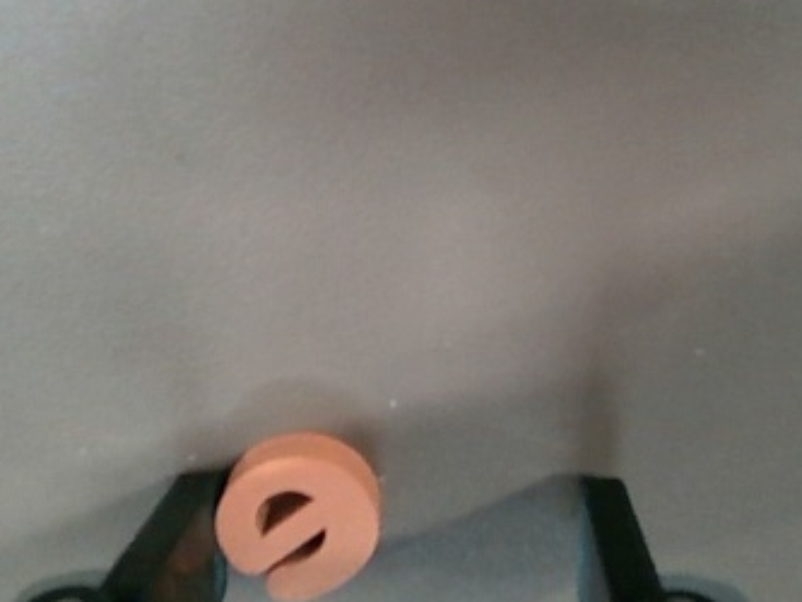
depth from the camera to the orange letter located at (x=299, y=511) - 14 cm.
